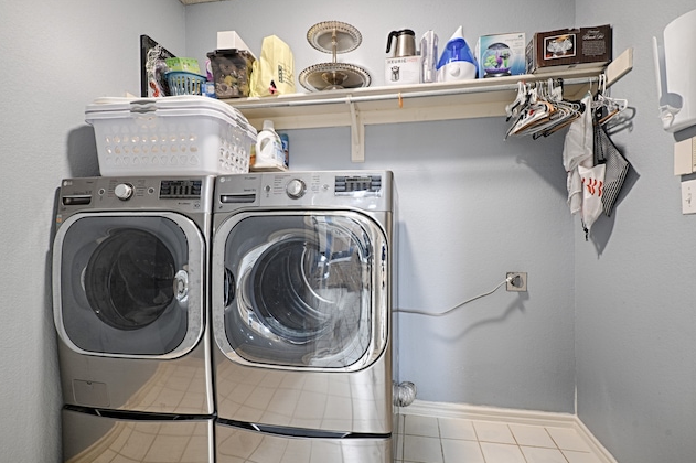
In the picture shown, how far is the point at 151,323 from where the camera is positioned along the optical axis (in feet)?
3.94

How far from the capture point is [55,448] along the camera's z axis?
1.26m

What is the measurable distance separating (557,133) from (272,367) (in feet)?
5.86

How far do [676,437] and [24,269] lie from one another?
2309 mm

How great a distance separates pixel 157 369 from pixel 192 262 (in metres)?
0.45

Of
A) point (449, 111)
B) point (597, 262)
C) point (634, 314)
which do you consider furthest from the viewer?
point (449, 111)

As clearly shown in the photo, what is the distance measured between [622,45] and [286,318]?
5.70 ft

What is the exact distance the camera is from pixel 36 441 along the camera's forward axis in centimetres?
120

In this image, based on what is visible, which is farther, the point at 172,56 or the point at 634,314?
the point at 172,56

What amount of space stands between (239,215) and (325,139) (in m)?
0.91

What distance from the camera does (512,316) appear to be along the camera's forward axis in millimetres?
1702

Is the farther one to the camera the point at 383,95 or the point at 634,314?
the point at 383,95

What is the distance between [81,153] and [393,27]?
1.71 meters

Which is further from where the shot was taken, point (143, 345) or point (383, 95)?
point (383, 95)

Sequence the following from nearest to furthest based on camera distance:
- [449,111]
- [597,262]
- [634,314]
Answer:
[634,314]
[597,262]
[449,111]

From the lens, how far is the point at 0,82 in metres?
1.09

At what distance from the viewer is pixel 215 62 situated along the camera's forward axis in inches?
63.0

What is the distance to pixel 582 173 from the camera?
4.36ft

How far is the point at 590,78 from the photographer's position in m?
1.39

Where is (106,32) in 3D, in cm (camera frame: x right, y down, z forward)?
(-115, -95, 148)

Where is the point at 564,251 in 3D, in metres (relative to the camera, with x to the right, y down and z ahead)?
(1.16, 0.11, 1.66)

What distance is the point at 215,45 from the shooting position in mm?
2004

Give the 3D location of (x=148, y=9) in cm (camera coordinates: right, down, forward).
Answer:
(-110, -123, 172)
